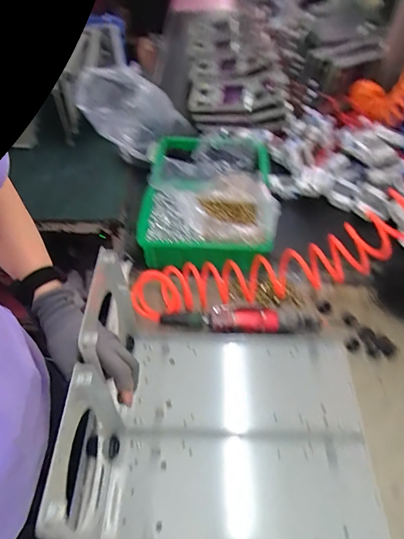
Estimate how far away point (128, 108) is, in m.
0.828
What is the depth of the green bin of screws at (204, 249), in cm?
79.5
